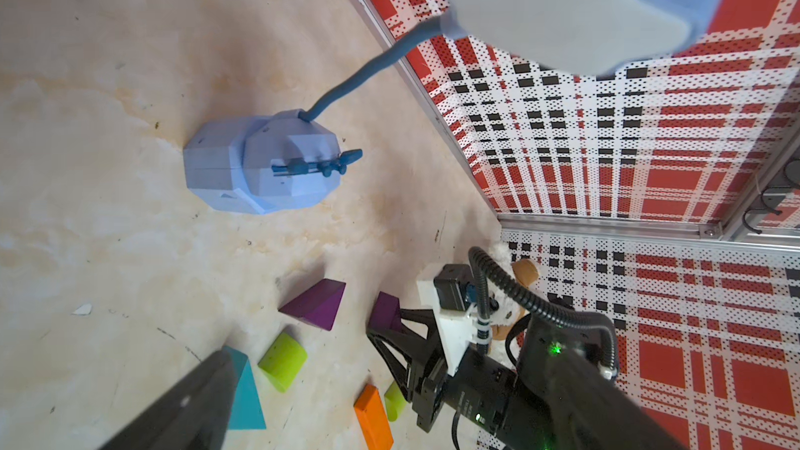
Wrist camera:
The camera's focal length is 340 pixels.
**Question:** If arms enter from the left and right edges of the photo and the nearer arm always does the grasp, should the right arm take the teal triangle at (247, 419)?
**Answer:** No

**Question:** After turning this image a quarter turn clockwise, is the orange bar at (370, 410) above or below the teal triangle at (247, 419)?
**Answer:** Below

